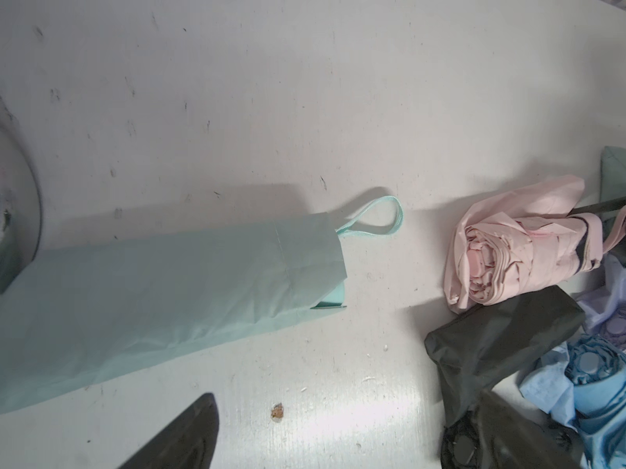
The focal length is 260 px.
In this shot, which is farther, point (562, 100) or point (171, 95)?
point (562, 100)

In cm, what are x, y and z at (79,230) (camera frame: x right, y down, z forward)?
(-14.2, -0.2, 17.1)

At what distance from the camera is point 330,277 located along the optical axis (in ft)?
0.553

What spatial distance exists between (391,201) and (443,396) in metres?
0.174

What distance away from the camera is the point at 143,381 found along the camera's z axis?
177mm

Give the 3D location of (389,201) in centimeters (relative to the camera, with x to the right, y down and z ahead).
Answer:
(6.9, -2.7, 23.2)

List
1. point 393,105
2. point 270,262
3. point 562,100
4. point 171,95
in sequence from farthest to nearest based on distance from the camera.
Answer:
point 562,100 > point 393,105 > point 171,95 > point 270,262

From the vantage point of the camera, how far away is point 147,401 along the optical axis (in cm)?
17.7

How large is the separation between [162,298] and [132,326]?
18 millimetres

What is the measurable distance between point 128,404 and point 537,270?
32.9cm

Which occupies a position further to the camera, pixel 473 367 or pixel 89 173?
pixel 473 367

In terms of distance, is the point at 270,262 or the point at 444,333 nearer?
the point at 270,262

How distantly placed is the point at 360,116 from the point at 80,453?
0.297m

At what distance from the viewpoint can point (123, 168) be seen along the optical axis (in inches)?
7.23

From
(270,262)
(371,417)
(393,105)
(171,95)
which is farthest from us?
(393,105)

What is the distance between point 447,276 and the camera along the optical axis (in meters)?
0.239

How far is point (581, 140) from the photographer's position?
0.974ft

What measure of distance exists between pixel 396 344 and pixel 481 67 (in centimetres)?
27.6

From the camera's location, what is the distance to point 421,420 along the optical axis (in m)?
0.227

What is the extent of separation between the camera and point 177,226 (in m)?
0.189

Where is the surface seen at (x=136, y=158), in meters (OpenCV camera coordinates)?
(-0.117, -0.047, 0.186)

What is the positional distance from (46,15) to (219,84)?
10.0 cm

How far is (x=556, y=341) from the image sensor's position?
0.231 m
